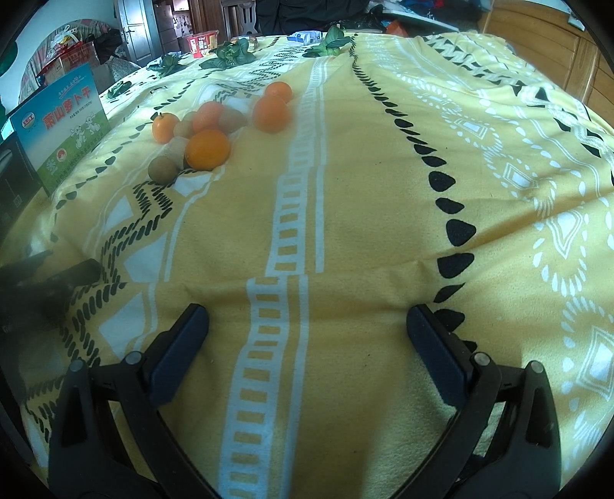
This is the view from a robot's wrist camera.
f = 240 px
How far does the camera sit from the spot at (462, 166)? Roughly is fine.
About 5 in.
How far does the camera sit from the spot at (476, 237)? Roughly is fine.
About 4 in.
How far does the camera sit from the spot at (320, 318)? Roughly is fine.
About 4 in.
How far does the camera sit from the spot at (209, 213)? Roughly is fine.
About 5 in.
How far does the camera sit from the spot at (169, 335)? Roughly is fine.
About 3 in.
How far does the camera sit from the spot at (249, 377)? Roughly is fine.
About 3 in.
